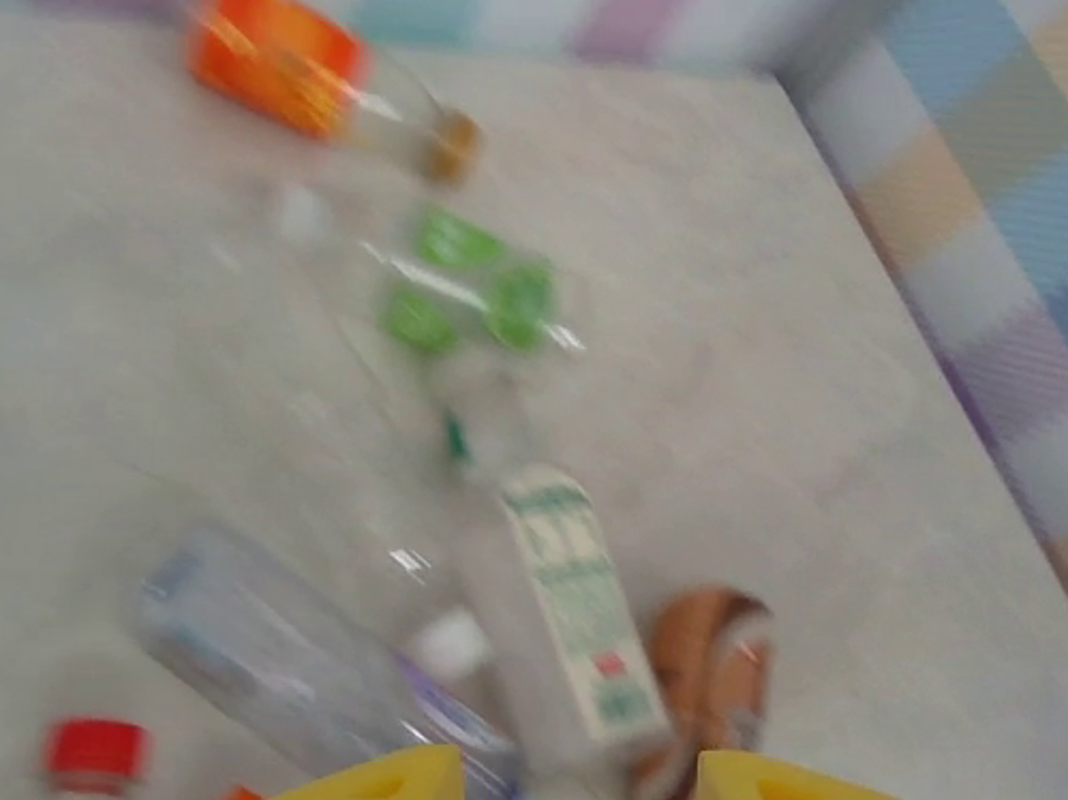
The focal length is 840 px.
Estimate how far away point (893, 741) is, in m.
0.49
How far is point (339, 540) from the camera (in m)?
0.38
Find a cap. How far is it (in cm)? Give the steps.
Location: (88, 754)
Opposite edges: (97, 719), (97, 790)
Size in the image = 790 - 719 = 71 px
Real size ≈ 2.2 cm
Distance = focal length × real size / size in the image = 840 × 2.2 / 71 = 26.0 cm
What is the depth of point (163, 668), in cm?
32.4
